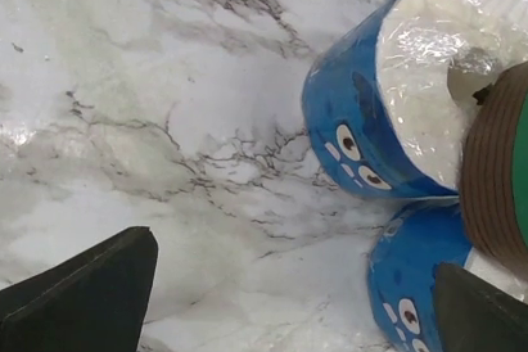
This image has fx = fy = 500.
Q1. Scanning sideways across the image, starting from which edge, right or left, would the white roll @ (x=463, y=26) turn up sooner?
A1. Right

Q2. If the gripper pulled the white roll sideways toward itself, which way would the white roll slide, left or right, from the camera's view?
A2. Left

